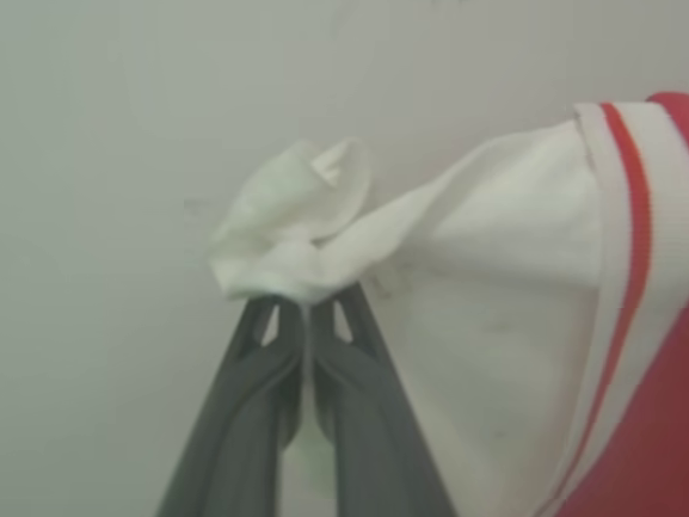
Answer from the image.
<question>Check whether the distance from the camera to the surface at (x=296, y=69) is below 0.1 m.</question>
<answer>No</answer>
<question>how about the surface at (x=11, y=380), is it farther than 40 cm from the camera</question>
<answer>No</answer>
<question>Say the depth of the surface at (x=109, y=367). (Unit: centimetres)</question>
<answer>Approximately 29.5 cm.</answer>
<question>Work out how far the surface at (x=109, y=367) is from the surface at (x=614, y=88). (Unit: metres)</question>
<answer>0.271 m</answer>
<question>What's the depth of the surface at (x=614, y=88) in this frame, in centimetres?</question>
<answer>I'd say 24.5 cm.</answer>
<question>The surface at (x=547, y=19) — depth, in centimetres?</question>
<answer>Somewhere near 23.3 cm.</answer>
